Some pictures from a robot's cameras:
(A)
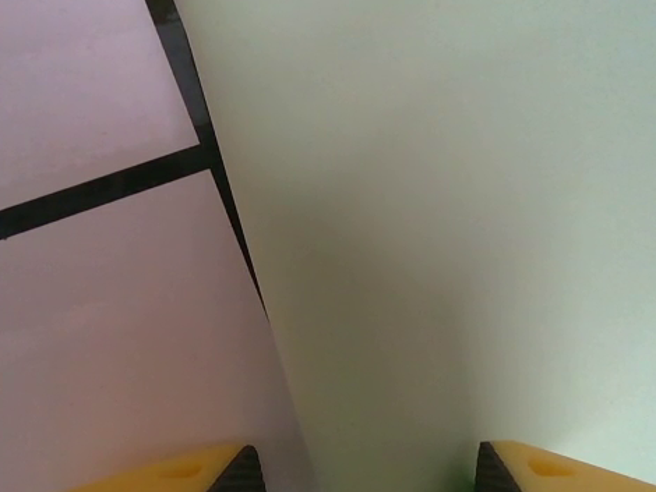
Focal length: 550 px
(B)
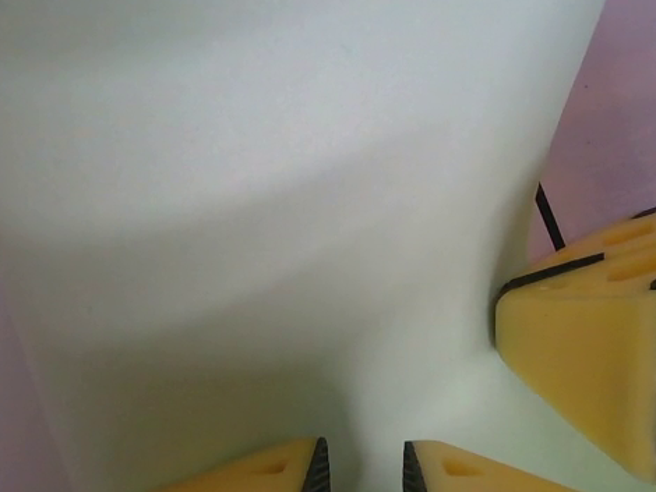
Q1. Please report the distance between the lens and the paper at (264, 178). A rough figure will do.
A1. roughly 9 cm

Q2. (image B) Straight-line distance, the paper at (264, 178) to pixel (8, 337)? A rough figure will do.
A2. roughly 4 cm

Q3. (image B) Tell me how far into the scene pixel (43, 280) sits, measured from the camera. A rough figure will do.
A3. roughly 8 cm

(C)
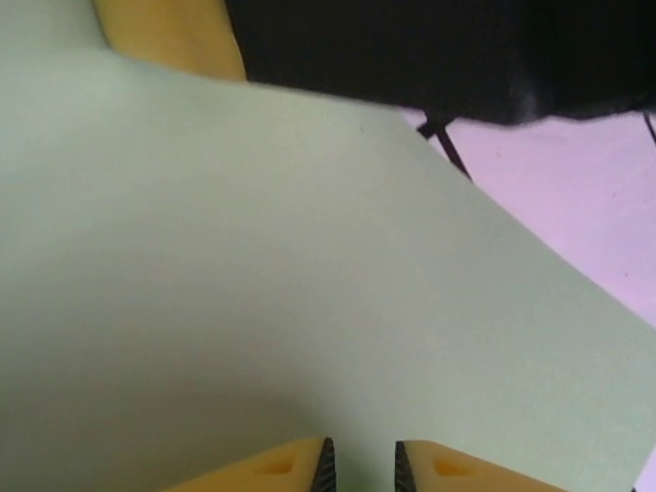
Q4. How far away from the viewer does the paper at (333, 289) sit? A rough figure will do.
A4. roughly 11 cm

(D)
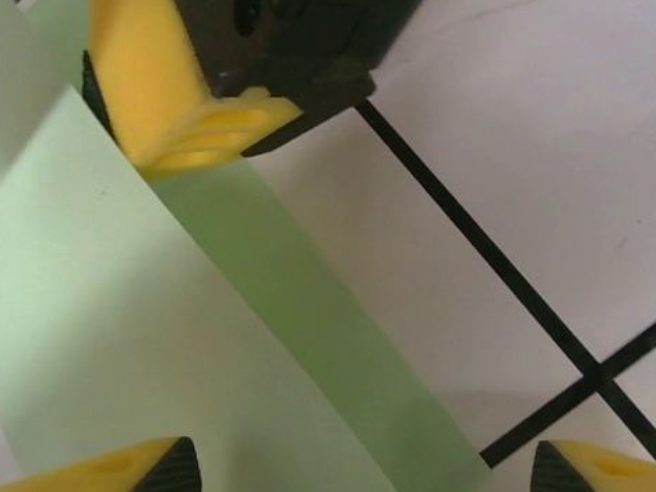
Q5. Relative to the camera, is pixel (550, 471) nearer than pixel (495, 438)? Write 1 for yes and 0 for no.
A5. 1

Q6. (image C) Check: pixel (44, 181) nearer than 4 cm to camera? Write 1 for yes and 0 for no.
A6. 0

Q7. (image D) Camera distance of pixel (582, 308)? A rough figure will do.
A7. roughly 11 cm

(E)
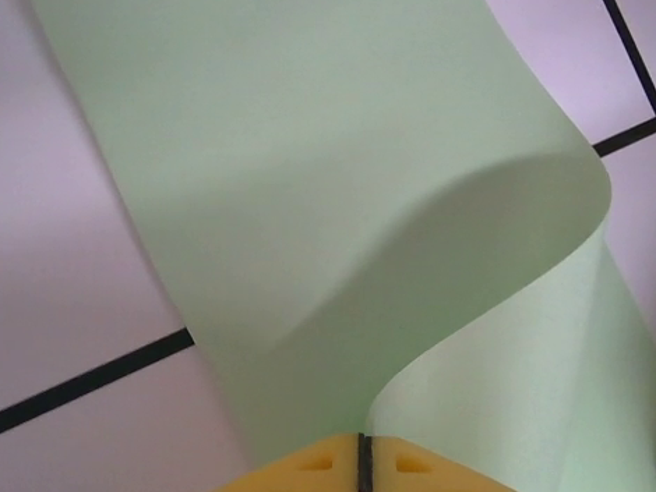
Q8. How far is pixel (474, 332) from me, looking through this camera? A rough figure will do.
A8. roughly 10 cm

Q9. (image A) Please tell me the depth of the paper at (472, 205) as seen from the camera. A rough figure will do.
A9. roughly 10 cm

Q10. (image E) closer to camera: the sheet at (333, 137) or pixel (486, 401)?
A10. pixel (486, 401)

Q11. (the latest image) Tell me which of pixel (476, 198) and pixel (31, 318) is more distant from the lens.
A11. pixel (476, 198)

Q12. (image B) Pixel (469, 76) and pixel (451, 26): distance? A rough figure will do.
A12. roughly 1 cm

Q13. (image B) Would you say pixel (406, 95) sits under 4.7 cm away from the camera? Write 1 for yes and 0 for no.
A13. 0

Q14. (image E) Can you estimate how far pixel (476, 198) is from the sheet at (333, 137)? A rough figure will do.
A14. roughly 4 cm

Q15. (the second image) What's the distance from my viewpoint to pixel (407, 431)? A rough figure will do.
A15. roughly 11 cm

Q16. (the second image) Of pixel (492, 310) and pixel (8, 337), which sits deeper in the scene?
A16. pixel (492, 310)

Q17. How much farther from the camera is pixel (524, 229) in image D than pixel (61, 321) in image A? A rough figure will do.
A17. 3 cm

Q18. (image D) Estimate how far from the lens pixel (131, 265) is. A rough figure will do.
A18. roughly 15 cm

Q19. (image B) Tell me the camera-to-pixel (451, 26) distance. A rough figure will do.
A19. roughly 12 cm

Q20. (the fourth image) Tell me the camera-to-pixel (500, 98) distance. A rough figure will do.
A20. roughly 13 cm

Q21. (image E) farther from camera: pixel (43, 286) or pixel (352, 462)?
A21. pixel (43, 286)

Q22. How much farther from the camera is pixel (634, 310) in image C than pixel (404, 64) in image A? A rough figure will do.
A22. 8 cm

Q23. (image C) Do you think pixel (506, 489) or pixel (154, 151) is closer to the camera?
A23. pixel (506, 489)

